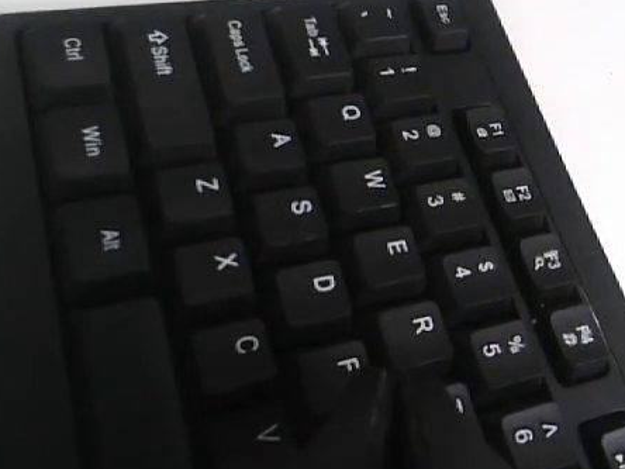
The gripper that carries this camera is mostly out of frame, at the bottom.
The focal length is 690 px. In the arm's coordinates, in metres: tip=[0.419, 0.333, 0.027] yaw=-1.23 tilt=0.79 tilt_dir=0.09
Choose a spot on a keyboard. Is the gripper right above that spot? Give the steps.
Keyboard: at (225, 206)
Spot straight below the gripper: (368, 465)
Error right in the image ≈ -0.033 m
Error up in the image ≈ 0.054 m
Image right, in the arm's axes = (cos(yaw), sin(yaw)) = (cos(-1.23), sin(-1.23)) = (0.334, -0.942)
Image up, in the arm's axes = (-sin(yaw), cos(yaw)) = (0.942, 0.334)
Move = error right * image right + error up * image up = -0.033 * (0.334, -0.942) + 0.054 * (0.942, 0.334) = (0.040, 0.049) m
New position = tip + move = (0.419, 0.333) + (0.040, 0.049) = (0.459, 0.382) m
Distance to move = sqrt(0.040^2 + 0.049^2) = 0.063 m
Lined up (within 0.02 m)? 0.063 >= 0.02, so no
